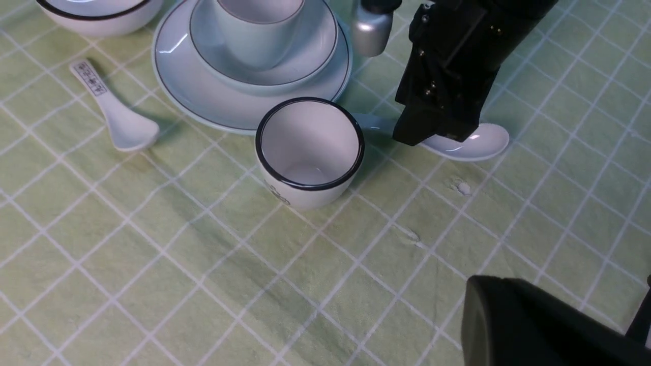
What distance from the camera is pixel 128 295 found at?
33.9cm

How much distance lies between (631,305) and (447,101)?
0.776 ft

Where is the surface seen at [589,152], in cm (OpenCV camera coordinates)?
(25.0, -3.4, 44.0)

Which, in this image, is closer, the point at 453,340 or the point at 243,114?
the point at 453,340

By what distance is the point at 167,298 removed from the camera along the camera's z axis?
0.340 m

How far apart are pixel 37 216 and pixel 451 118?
0.320m

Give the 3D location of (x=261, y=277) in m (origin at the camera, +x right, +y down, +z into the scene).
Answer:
(-0.051, 0.069, 0.355)

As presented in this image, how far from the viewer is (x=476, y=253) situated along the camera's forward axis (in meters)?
0.383

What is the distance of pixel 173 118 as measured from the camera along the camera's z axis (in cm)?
40.8

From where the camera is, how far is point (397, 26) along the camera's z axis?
0.486 metres

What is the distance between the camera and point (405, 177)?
40.7cm

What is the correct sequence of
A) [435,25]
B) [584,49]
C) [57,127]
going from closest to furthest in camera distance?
[435,25] → [57,127] → [584,49]

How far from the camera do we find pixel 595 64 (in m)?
0.492

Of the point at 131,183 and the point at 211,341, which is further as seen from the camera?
the point at 131,183

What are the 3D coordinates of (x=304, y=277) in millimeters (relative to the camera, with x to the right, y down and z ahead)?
(-18, 70, 359)

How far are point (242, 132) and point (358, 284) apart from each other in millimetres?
158

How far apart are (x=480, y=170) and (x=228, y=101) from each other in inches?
9.32

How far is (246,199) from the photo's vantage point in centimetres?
38.2

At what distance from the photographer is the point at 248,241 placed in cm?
36.7

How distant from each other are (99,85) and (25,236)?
0.142 m

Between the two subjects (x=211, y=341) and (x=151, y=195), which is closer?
(x=211, y=341)

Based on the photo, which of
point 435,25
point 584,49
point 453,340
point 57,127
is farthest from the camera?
point 584,49

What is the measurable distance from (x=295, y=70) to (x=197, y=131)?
4.12 inches
